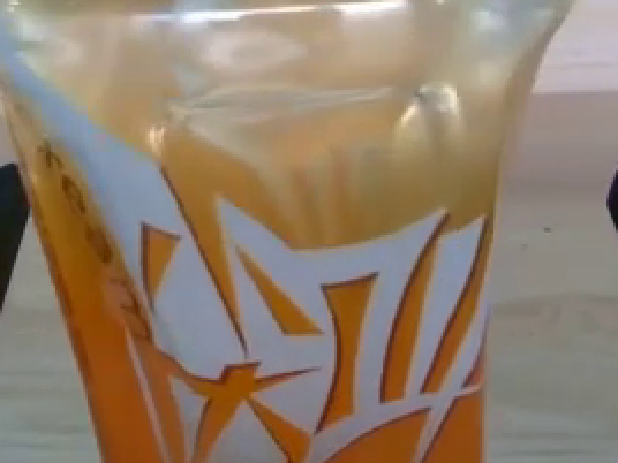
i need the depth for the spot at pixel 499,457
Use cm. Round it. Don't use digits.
twenty-one centimetres
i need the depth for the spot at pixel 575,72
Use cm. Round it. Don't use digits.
forty-three centimetres
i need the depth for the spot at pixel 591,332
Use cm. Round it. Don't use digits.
twenty-six centimetres
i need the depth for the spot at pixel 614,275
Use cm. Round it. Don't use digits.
twenty-eight centimetres
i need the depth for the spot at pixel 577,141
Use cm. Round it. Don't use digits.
thirty-eight centimetres
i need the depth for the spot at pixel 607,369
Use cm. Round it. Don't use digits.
twenty-four centimetres
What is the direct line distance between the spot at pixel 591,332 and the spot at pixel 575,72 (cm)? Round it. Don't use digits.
twenty-two centimetres
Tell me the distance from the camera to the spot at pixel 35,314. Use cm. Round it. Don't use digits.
twenty-nine centimetres
